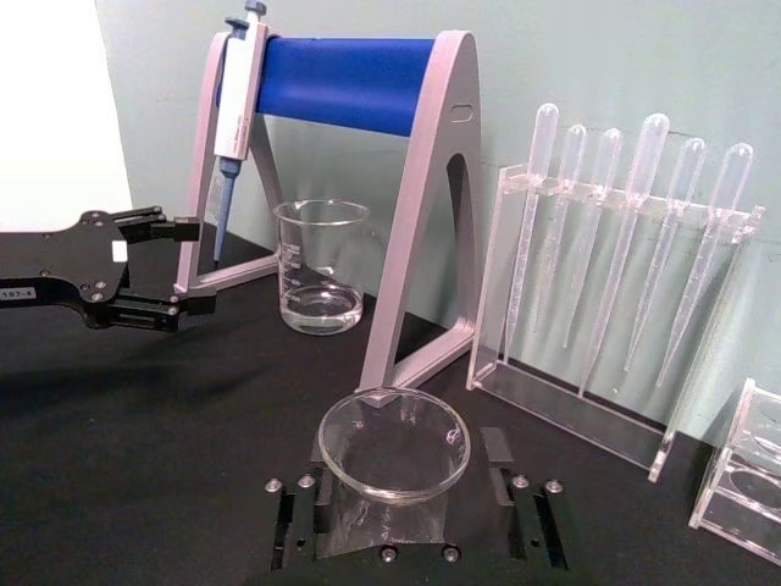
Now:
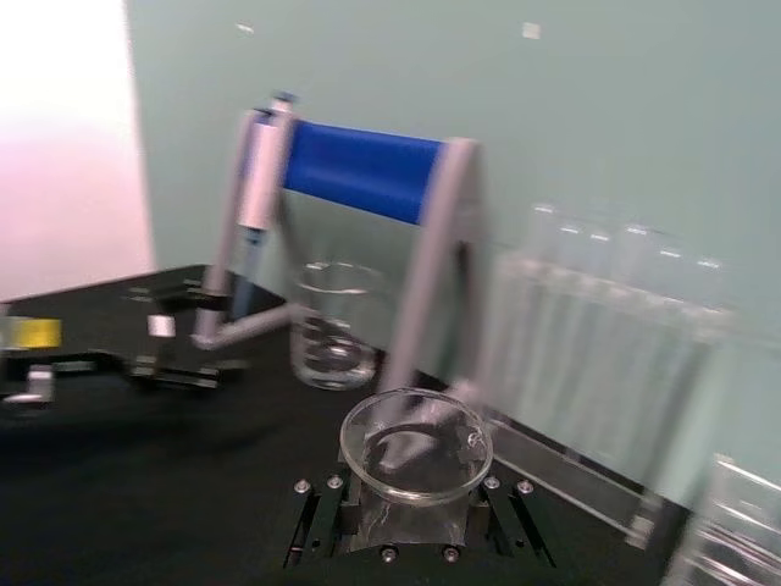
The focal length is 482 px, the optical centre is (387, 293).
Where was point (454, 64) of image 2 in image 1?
out of view
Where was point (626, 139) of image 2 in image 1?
[643, 27]
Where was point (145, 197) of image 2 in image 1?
[123, 154]
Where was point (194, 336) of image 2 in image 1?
[176, 285]
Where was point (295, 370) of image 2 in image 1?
[280, 317]
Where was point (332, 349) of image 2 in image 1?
[318, 293]
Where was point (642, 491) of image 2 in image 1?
[662, 427]
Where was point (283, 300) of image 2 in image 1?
[270, 252]
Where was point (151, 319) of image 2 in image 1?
[109, 245]
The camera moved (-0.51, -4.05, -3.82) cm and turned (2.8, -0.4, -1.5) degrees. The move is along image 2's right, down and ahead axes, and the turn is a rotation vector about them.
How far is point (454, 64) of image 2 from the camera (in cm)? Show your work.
In image 1: out of view, so can't triangulate
Depth by eye ≈ 44.4 cm
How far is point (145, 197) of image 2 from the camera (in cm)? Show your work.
In image 1: (123, 154)
Lens distortion: small
With the camera's turn undone = (123, 154) rotated by (-2.8, 0.4, 1.5) degrees = (134, 173)
Shift in y = 173 - 197 = -24 px
Pixels from centre = 173 - 293 = -120 px
Depth = (focal length · move down - pixels from centre · move ahead) / shift = (482 · (-4.05) - (-120) · (-3.82)) / (-24) = (-1952.1 - 458.4) / (-24) = -2410.5 / (-24) = 100.4 cm
